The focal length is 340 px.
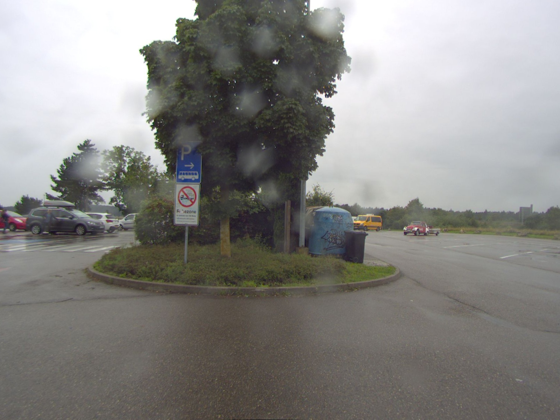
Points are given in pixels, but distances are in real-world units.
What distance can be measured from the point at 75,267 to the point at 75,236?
15.3 metres

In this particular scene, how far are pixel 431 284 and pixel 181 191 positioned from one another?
6007 millimetres

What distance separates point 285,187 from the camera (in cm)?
1187

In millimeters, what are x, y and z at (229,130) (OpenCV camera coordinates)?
(-1042, -1574, 7024)

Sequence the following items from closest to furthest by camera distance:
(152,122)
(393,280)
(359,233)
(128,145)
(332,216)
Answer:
1. (152,122)
2. (393,280)
3. (359,233)
4. (332,216)
5. (128,145)

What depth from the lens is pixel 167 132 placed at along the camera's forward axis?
24.1ft

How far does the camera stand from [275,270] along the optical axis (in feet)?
22.7

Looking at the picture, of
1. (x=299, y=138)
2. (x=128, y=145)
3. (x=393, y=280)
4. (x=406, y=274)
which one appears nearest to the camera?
(x=299, y=138)

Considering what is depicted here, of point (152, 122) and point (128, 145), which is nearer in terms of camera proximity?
point (152, 122)

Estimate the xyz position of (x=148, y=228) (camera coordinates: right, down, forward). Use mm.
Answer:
(-4504, 598, 11589)

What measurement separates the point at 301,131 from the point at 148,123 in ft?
10.9

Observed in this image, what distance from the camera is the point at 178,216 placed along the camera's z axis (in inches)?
298

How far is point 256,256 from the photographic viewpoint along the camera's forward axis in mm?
8387

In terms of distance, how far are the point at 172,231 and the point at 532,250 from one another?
1914 cm

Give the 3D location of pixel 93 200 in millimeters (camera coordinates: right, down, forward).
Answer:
(-31564, -1524, 56953)

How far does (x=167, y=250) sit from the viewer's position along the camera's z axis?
8.96 m

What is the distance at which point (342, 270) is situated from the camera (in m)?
8.38

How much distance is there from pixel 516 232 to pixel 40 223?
53578mm

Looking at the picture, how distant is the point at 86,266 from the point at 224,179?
3831mm

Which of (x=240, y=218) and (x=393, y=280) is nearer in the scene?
(x=393, y=280)

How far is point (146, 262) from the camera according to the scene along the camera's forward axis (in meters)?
7.17

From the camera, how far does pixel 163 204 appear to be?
12.0m

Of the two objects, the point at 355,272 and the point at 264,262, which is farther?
the point at 355,272
